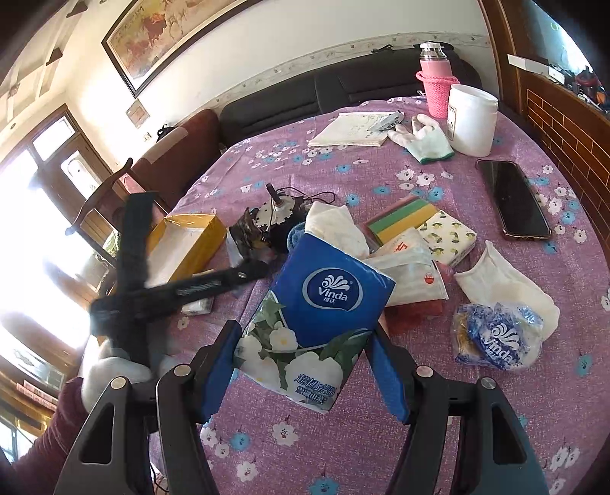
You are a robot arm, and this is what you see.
* **the surface at <375, 342> distance from lens (cm):** 9.5
* **the surface at <207, 313>–the surface at <182, 337> distance (cm):** 5.4
* **farther from camera (the surface at <224, 156> vs the surface at <194, 158>):** surface at <194, 158>
* **the surface at <207, 313> camera range (cm):** 29.1
* **direct distance the surface at <231, 166>–the surface at <194, 158> (cm):** 112.1
